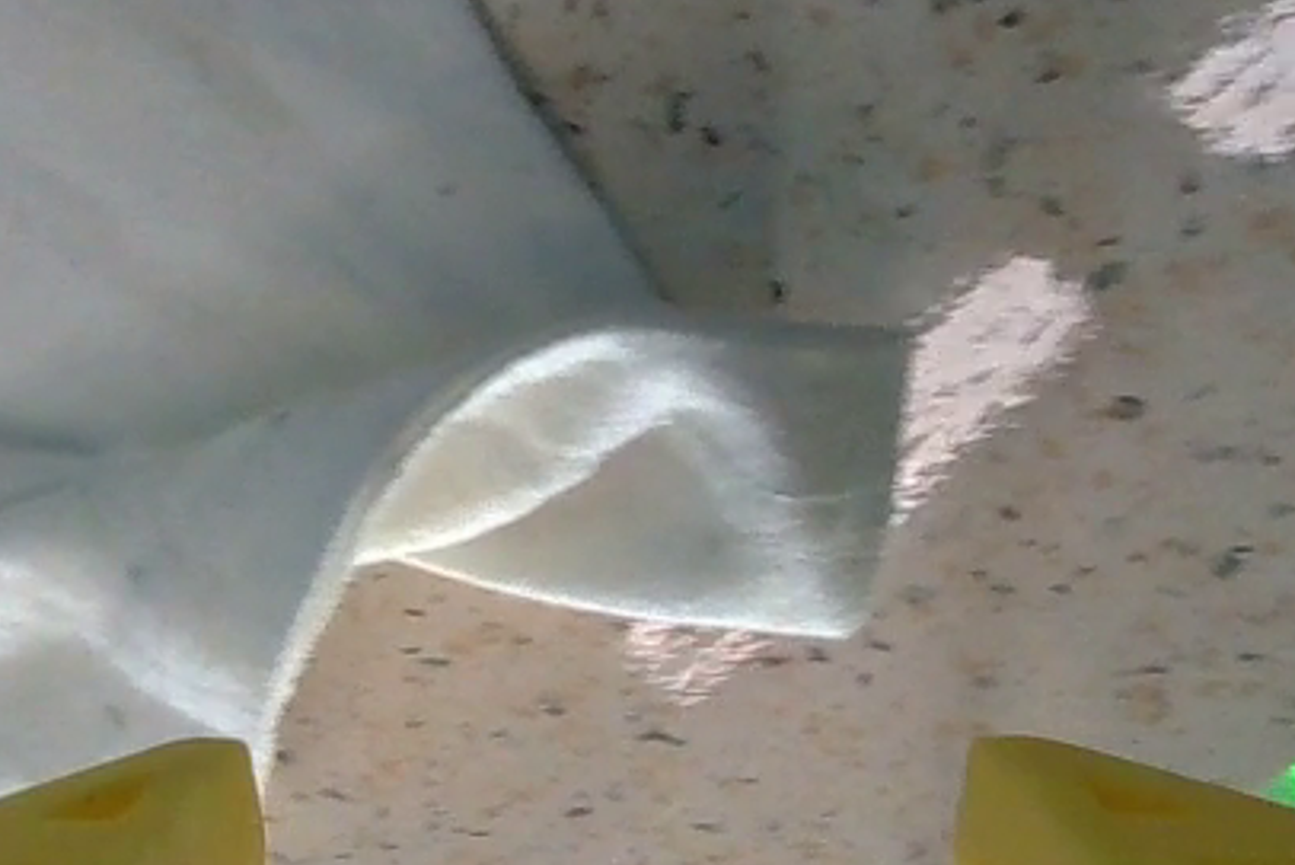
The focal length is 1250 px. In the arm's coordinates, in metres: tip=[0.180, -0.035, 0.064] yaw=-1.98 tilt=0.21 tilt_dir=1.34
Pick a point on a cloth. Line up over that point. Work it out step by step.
Cloth: pixel (90, 260)
Where the gripper would land: (686, 489)
Gap right in the picture ~ -0.073 m
Gap up in the picture ~ 0.013 m
Picture right, in the arm's axes = (cos(yaw), sin(yaw)) = (cos(-1.98), sin(-1.98)) = (-0.398, -0.917)
Picture up, in the arm's axes = (-sin(yaw), cos(yaw)) = (0.917, -0.398)
Move = gap right * picture right + gap up * picture up = -0.073 * (-0.398, -0.917) + 0.013 * (0.917, -0.398) = (0.041, 0.062) m
Goal = tip + move = (0.180, -0.035) + (0.041, 0.062) = (0.221, 0.027) m
Distance to move = sqrt(0.041**2 + 0.062**2) = 0.074 m
Lined up before moving (within 0.02 m)? 0.074 >= 0.02, so no
